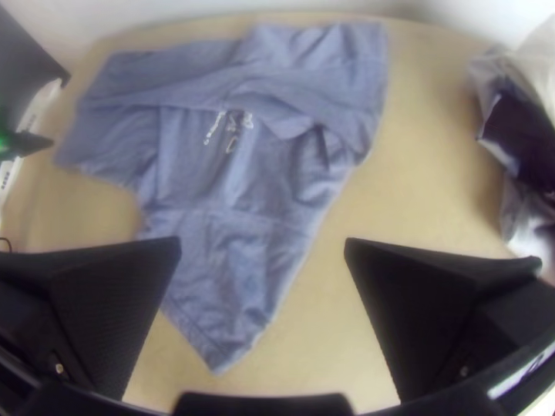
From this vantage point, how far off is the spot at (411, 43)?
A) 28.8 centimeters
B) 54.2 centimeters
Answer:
A
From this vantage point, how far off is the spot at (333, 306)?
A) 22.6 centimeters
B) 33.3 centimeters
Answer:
A
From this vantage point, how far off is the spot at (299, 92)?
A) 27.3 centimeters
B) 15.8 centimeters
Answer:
A
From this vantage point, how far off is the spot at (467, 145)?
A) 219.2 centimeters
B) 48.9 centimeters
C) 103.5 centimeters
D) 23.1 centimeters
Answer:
D
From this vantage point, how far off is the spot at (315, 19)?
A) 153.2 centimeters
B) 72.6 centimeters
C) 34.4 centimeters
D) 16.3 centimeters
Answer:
C
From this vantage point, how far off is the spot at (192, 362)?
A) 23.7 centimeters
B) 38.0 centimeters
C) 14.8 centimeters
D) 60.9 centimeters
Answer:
A
